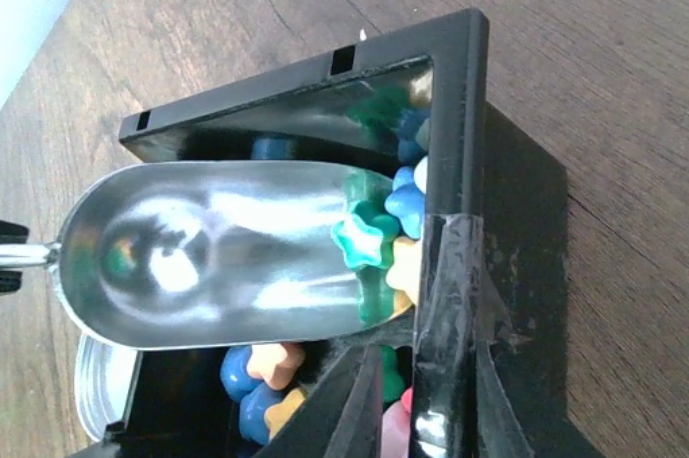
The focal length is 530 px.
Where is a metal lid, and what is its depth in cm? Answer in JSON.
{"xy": [105, 367], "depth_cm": 28.8}
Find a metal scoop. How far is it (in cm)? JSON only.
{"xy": [178, 255], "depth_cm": 16.5}
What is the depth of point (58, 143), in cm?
42.4
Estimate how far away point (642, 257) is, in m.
0.15
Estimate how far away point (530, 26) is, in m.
0.19
